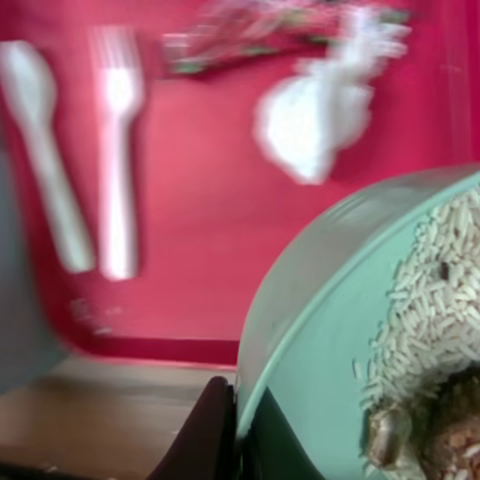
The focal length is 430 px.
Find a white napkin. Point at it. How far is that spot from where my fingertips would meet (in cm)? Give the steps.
Where the fingertips would meet: pixel (235, 397), depth ~ 9.5 cm
White napkin: pixel (312, 108), depth ~ 20.9 cm
Ahead = object depth - fingertip depth = 20.9 - 9.5 = 11.4 cm
Right of the fingertips ~ 3.7 cm
Down from the fingertips ~ -9.8 cm
Straight-line distance = sqrt(ahead**2 + right**2 + down**2) = sqrt(11.4**2 + 3.7**2 + (-9.8)**2) = 15.5 cm
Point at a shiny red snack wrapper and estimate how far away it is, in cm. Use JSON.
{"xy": [244, 28], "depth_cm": 23.7}
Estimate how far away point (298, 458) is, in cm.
6.1
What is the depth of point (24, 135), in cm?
30.2
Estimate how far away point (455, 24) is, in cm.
20.0
